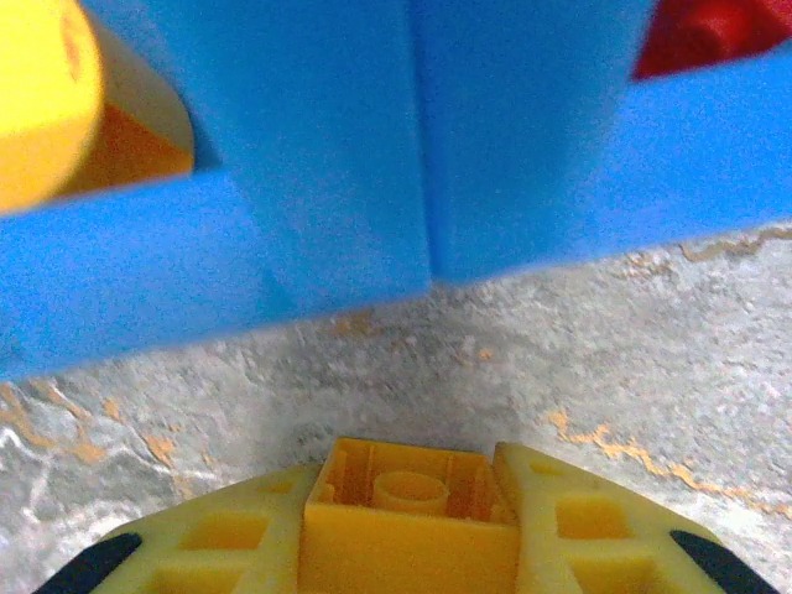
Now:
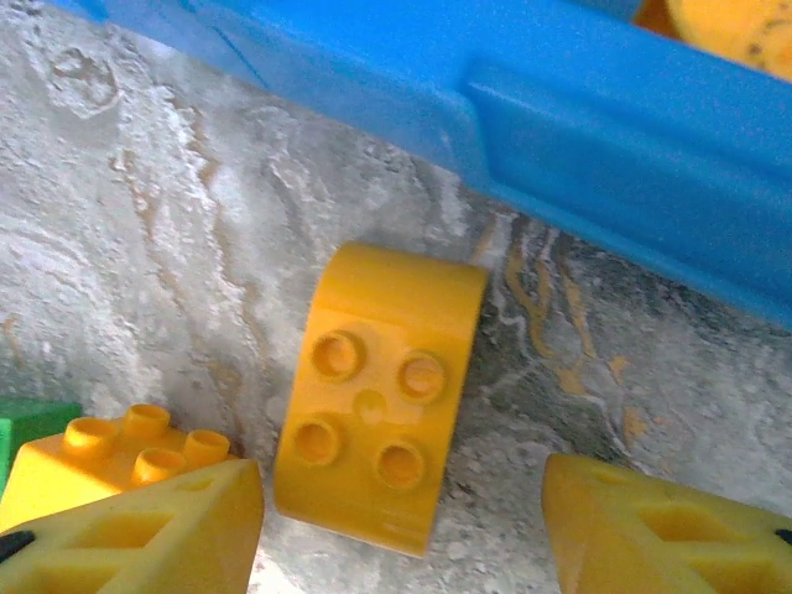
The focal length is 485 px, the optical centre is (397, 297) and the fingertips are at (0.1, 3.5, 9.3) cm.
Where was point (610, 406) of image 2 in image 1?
[132, 445]
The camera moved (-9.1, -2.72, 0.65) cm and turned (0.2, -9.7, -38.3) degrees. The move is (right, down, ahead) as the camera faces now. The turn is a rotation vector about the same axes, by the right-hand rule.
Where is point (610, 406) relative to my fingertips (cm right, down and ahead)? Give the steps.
Same point in image 1: (132, 445)
Lens distortion: small
With the camera's turn undone = (132, 445) rotated by (-0.2, 9.7, 38.3) degrees = (194, 279)
Shift in x = 194 - 610 = -416 px
Pixels from centre = 194 - 397 = -203 px
Depth = (focal length × move right - pixels from centre × move ahead) / shift = (485 × (-9.1) - (-203) × 0.65) / (-416) = (-4413.5 - (-131.95)) / (-416) = -4281.55 / (-416) = 10.3 cm
Right of the camera = (x - centre x) × depth / focal length = (610 - 397) × 10.3 / 485 = 4.5 cm
Down from the camera = (y - centre y) × depth / focal length = (406 - 297) × 10.3 / 485 = 2.3 cm
From the fingertips = (right, down, depth) - fingertips = (4.5, 2.3, 10.3) - (0.1, 3.5, 9.3) = (4.4, -1.2, 1.0) cm
If I closed now, would that point be between the fingertips? maybe
